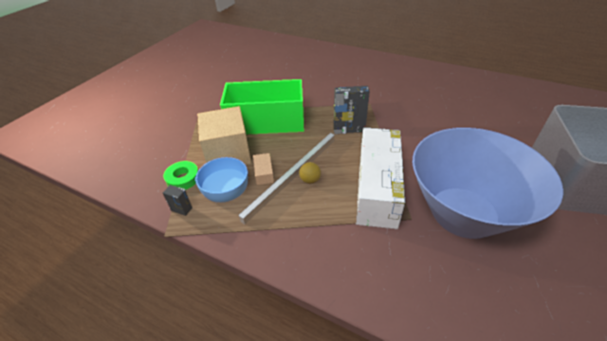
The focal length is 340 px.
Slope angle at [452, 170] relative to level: 63°
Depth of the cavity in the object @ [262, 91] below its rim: 79 mm
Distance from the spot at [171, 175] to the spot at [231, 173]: 119 mm
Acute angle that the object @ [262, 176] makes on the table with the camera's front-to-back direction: 8°
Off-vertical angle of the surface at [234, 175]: 89°
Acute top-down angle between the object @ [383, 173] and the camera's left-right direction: 81°
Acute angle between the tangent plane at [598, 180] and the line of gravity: 0°
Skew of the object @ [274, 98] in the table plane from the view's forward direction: 90°
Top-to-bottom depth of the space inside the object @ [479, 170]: 103 mm
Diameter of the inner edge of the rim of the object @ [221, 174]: 96 mm
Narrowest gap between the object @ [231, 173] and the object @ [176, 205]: 27 mm
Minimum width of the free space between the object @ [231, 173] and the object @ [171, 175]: 10 mm
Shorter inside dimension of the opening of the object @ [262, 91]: 87 mm
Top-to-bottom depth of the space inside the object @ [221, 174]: 28 mm
